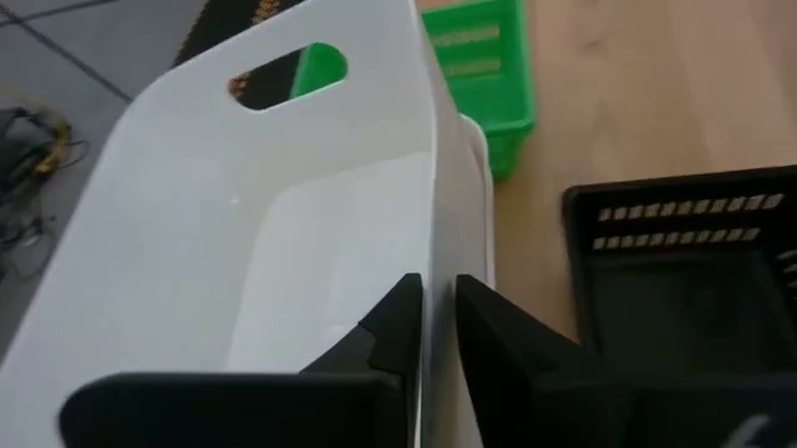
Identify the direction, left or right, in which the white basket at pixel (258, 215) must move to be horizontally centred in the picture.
right
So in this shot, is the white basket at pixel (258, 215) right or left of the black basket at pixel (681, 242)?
left
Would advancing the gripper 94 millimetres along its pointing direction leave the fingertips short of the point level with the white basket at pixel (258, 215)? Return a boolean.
True
